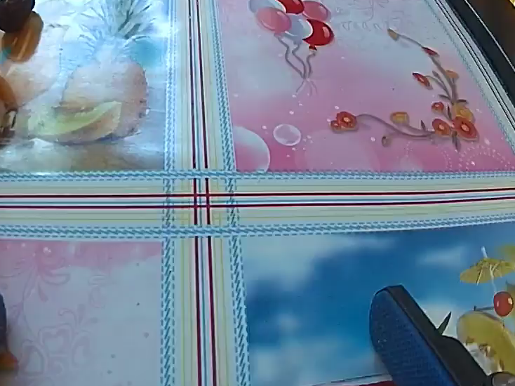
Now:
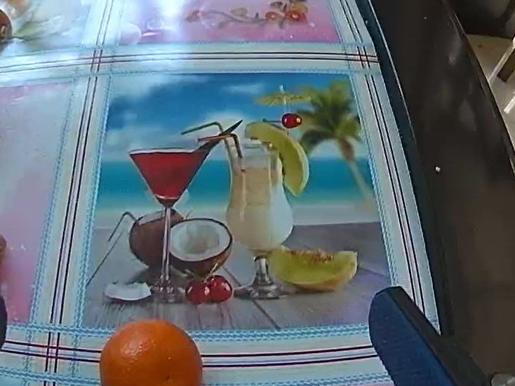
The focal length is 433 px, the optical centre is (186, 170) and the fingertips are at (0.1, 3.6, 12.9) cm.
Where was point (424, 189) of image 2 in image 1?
out of view
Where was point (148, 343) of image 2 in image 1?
out of view
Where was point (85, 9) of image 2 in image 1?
[157, 94]
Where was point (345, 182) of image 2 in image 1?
out of view
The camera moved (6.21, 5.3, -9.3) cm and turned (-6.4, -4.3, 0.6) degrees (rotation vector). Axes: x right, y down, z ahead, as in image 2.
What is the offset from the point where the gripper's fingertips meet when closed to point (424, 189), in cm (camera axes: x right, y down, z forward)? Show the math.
In image 1: out of view, so can't triangulate
Depth ~ 16.8 cm
Right of the camera ~ 10.4 cm
Down from the camera ~ 0.8 cm
From the fingertips = (right, down, depth) - fingertips = (10.4, 0.8, 16.8) - (0.1, 3.6, 12.9) = (10.3, -2.8, 3.9) cm
Between the fingers? no
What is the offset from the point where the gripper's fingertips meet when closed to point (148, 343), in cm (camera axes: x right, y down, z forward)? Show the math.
In image 1: out of view, so can't triangulate
Depth ~ 12.5 cm
Right of the camera ~ -1.2 cm
Down from the camera ~ 5.3 cm
From the fingertips = (right, down, depth) - fingertips = (-1.2, 5.3, 12.5) - (0.1, 3.6, 12.9) = (-1.3, 1.7, -0.4) cm
Between the fingers? maybe
